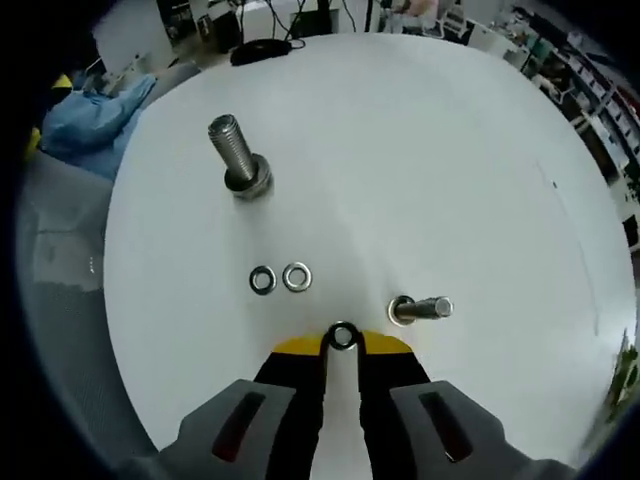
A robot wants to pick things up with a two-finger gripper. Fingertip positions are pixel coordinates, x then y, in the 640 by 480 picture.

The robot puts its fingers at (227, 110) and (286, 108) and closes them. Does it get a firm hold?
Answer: No

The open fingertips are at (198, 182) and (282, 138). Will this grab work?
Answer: Yes

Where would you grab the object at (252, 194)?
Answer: [[207, 152], [275, 156]]

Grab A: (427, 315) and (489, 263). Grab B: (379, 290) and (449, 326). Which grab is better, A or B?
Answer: B

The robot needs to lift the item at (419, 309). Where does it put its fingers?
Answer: [[396, 289], [439, 321]]

